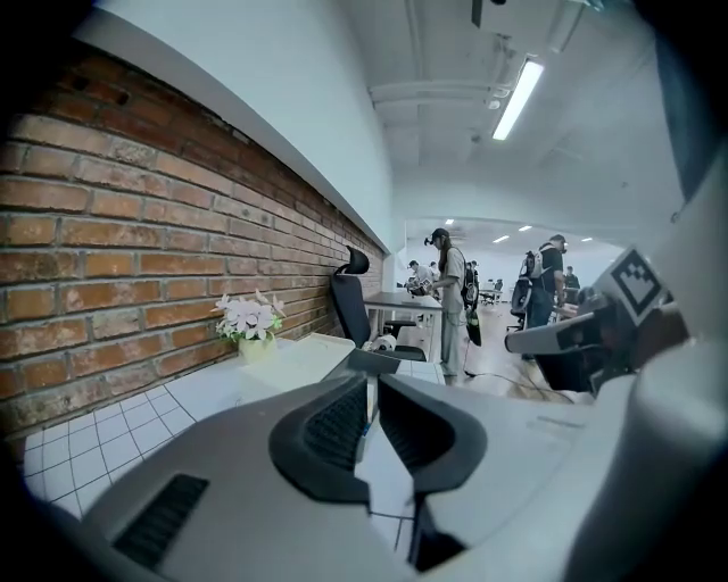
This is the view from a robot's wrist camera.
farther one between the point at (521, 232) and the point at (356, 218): The point at (521, 232)
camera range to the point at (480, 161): 2.35 metres
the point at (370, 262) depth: 2.11 metres
